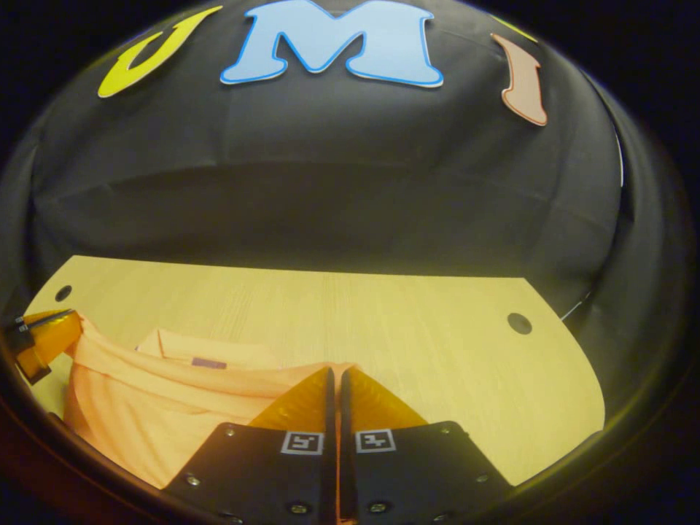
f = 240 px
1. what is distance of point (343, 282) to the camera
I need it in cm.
Roughly 35.7 cm
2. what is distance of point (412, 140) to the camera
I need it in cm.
Roughly 29.4 cm
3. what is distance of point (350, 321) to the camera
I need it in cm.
Roughly 28.7 cm
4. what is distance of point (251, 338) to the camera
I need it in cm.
Roughly 23.7 cm
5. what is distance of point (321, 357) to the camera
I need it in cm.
Roughly 23.0 cm
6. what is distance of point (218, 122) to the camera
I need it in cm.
Roughly 23.9 cm
